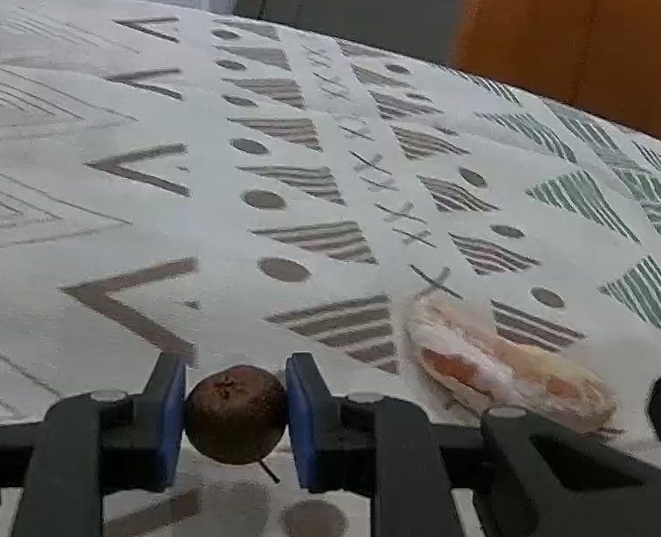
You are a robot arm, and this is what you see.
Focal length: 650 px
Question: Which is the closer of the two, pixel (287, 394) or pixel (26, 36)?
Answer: That's pixel (287, 394).

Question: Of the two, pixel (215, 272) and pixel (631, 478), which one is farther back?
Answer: Pixel (215, 272) sits farther back.

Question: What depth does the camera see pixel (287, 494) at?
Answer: Maybe 17 cm.

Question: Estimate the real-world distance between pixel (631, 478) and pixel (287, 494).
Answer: Just about 11 cm.

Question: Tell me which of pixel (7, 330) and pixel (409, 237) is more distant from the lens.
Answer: Pixel (409, 237) is the farther one.

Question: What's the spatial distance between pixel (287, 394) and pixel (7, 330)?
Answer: They're about 10 cm apart.

